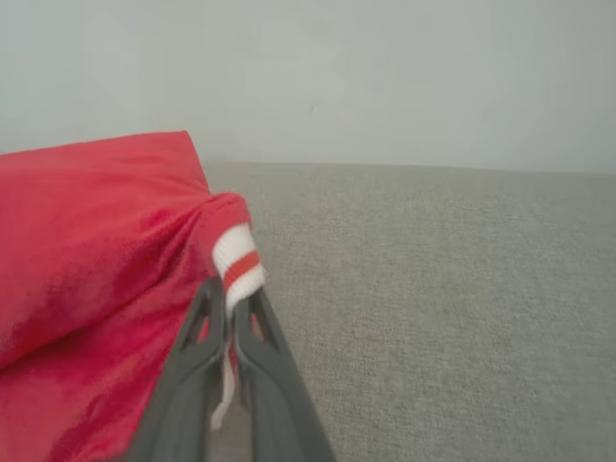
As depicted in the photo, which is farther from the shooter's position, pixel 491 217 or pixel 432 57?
pixel 432 57

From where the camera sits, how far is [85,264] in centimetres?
10.5

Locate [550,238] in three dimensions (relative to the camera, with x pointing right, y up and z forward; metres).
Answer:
(0.128, -0.004, 0.240)

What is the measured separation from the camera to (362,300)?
7.69 inches

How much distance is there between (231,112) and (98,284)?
39.6cm

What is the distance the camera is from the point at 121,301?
112mm

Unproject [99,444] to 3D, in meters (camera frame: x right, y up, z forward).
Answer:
(-0.060, -0.063, 0.110)

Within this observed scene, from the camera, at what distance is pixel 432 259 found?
22.2 centimetres

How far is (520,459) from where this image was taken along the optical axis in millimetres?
140

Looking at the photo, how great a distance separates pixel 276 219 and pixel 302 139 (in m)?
0.247

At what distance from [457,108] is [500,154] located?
0.069 m

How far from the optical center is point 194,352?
72 millimetres

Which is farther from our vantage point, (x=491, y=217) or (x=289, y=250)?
(x=491, y=217)

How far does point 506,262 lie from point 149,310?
0.587ft

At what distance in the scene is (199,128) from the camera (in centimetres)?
48.8

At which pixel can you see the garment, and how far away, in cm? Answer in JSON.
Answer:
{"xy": [2, 297], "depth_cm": 10.5}

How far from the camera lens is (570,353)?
0.175m

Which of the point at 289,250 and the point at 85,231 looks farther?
the point at 289,250
